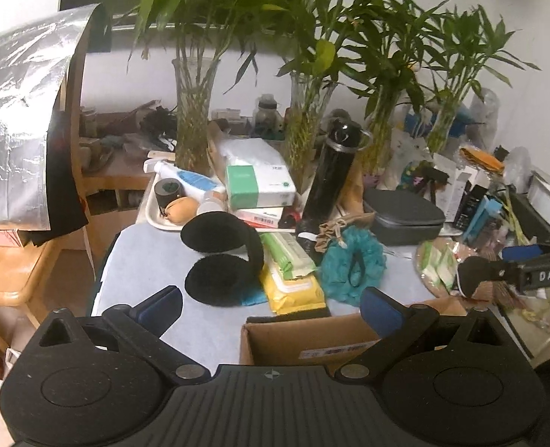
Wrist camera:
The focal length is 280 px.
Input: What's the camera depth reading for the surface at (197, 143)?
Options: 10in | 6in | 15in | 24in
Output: 24in
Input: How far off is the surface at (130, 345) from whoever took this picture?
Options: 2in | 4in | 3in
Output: 3in
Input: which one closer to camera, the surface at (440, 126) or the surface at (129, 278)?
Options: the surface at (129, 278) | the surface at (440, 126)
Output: the surface at (129, 278)
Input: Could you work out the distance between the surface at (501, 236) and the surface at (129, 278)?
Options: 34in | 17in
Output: 34in
